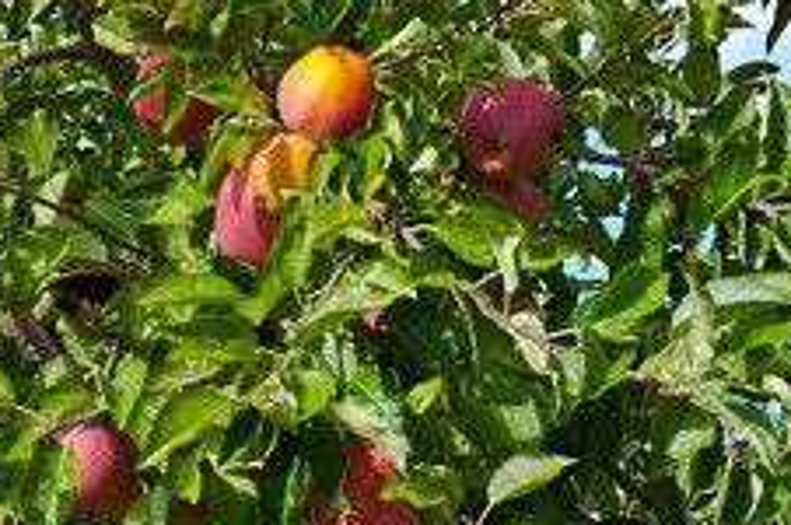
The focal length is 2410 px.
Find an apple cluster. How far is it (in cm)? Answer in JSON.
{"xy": [288, 155], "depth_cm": 144.3}
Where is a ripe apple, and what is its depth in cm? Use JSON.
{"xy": [365, 512], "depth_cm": 144.4}
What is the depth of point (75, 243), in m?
1.481
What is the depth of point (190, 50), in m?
1.449
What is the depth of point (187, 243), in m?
1.508
